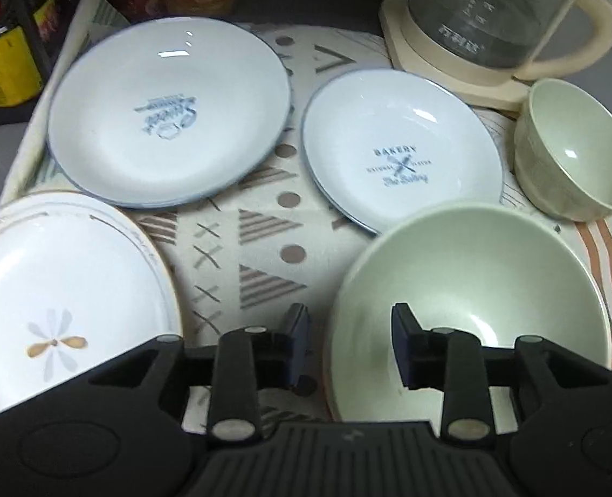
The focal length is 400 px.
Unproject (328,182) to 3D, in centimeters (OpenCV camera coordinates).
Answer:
(1.7, -4.9, 29.7)

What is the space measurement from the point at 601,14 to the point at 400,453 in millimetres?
408

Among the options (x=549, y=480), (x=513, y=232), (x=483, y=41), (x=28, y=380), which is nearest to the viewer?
(x=549, y=480)

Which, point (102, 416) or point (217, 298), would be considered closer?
point (102, 416)

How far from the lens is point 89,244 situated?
25.1 centimetres

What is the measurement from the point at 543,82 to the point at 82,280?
1.391 feet

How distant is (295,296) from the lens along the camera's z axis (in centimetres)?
27.5

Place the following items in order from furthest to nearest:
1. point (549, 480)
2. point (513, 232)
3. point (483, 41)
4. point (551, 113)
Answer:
point (551, 113)
point (483, 41)
point (513, 232)
point (549, 480)

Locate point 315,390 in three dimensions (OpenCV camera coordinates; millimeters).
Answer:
(4, 94, 253)

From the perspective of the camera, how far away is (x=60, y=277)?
0.804 ft

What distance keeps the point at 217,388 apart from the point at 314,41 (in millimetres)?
383

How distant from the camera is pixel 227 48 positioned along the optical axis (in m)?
0.32

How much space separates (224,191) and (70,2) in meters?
0.25

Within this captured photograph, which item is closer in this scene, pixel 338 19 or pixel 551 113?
pixel 551 113

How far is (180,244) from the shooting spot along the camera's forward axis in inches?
10.84

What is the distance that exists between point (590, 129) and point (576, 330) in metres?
0.28

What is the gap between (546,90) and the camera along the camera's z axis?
31.8 cm

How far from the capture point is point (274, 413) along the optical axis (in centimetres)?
24.1

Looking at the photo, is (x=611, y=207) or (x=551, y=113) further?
(x=551, y=113)

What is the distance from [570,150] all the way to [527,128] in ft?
0.38

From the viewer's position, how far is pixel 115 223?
24.8 cm

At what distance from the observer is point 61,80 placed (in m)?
0.27

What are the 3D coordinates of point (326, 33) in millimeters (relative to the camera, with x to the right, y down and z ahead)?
(17, -226, 380)
